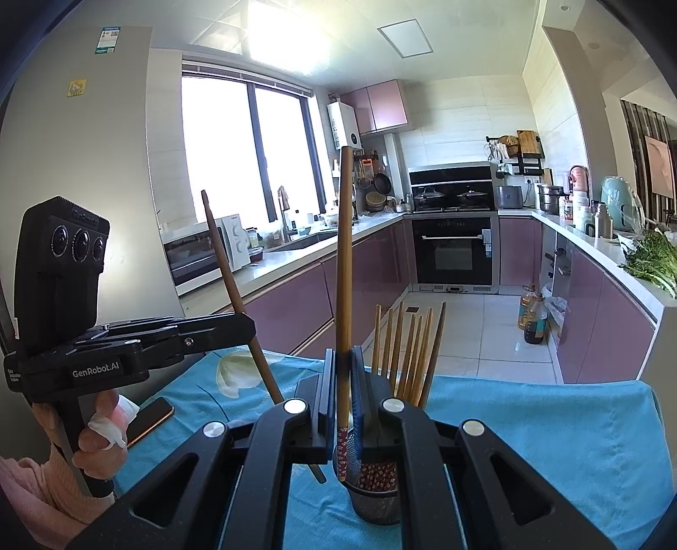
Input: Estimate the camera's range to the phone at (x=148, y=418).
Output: The camera is 362 millimeters from the phone at (x=148, y=418).
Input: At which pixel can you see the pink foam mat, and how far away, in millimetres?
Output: This image doesn't seem to have a pink foam mat in it.
